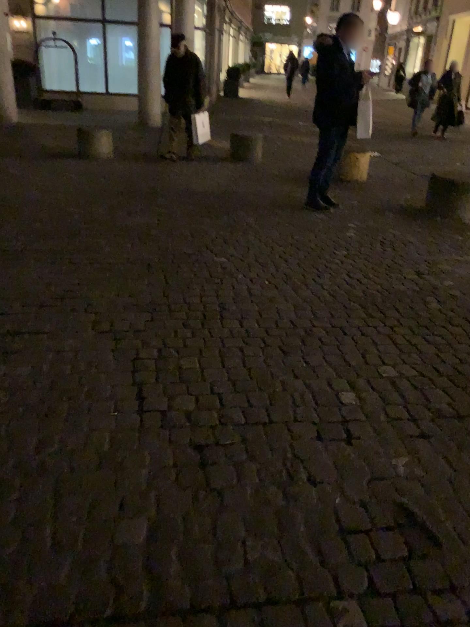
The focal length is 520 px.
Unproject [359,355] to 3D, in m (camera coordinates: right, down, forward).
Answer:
(0.63, 0.24, 2.59)

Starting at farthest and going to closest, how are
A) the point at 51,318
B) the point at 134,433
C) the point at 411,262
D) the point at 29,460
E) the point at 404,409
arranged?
the point at 411,262 → the point at 51,318 → the point at 404,409 → the point at 134,433 → the point at 29,460

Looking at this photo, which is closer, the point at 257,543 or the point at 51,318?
the point at 257,543

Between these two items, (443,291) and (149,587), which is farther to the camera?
(443,291)

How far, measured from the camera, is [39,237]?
4027 millimetres

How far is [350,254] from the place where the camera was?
13.4 ft

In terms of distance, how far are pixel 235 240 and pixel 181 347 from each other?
73.5 inches

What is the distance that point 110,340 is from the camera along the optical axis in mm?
2570

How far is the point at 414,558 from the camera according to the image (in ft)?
4.89

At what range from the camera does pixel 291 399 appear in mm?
2195

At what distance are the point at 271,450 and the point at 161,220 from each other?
10.4 feet

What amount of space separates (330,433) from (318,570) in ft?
2.06

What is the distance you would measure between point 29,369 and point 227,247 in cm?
209

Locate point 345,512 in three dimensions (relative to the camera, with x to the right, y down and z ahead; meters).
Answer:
(0.35, 0.65, 1.63)

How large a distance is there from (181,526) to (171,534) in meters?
0.04

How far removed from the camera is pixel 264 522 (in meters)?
1.58

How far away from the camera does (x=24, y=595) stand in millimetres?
1320

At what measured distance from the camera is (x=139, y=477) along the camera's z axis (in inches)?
67.9

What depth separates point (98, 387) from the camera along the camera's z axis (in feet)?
7.20

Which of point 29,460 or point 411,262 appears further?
point 411,262

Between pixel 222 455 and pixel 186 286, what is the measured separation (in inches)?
62.6

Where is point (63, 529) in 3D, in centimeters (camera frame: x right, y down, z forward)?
(-50, 65, 151)

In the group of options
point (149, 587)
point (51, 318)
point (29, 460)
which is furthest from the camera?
point (51, 318)
